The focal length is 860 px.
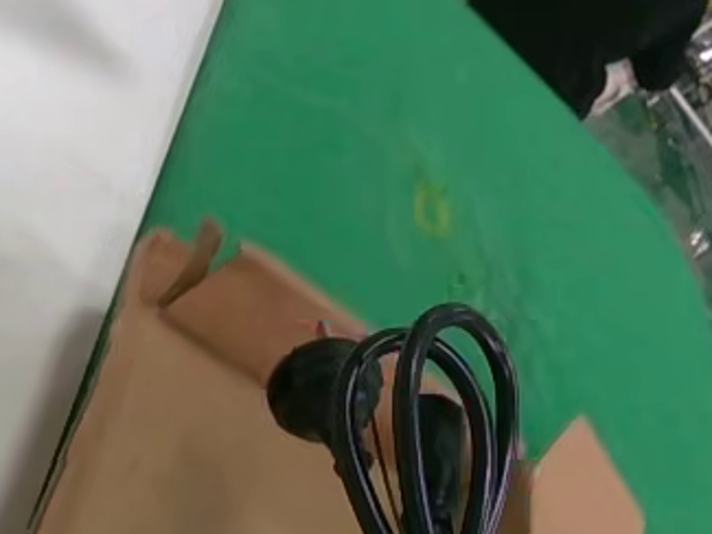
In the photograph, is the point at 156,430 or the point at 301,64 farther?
the point at 301,64

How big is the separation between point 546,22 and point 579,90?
192 millimetres

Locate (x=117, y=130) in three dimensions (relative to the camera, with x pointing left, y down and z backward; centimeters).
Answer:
(10.6, -6.1, -38.7)

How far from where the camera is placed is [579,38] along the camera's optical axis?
7.004 feet

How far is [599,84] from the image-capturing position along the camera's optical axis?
7.283 feet

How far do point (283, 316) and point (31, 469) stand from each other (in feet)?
0.350

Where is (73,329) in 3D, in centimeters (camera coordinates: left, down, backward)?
(10.5, 2.3, -32.0)

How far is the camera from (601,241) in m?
0.742

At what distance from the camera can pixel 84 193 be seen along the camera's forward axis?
1.165 feet

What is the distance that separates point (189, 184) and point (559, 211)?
15.63 inches

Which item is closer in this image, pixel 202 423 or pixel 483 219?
pixel 202 423

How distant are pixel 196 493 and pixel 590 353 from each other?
1.266 ft

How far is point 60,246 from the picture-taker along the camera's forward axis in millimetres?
334

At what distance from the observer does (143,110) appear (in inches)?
15.96

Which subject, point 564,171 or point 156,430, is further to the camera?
point 564,171

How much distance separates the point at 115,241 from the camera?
35.5cm

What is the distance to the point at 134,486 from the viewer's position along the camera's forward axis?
0.299 meters

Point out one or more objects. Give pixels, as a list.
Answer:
- cord (421,419)
